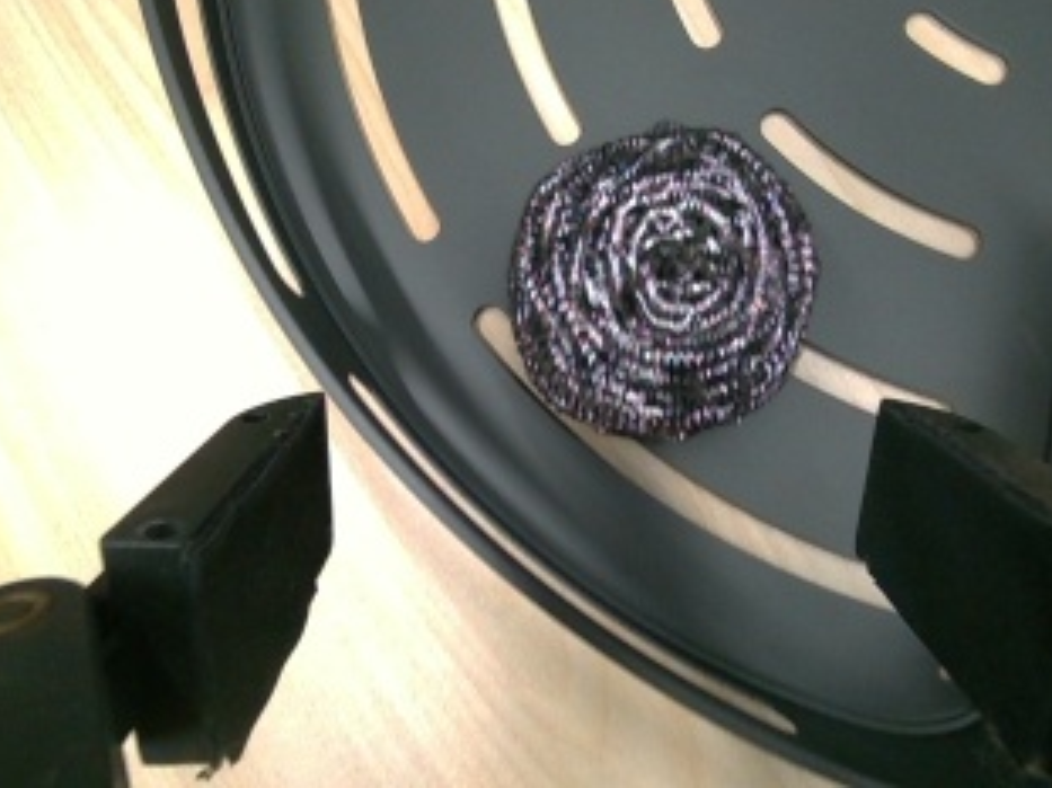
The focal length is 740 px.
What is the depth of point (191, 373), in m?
0.18
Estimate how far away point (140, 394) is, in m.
0.18
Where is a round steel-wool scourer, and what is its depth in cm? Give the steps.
Position in the image: (664, 255)
Opposite edges: (514, 334), (809, 236)
Size in the image = √((809 − 514)² + (334 − 236)²) = 311 px
True size ≈ 5.8 cm
Depth = focal length × true size / size in the image = 740 × 5.8 / 311 = 13.8 cm
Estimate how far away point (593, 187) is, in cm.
13.6
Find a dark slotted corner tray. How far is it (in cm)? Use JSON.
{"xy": [799, 661], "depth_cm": 16.4}
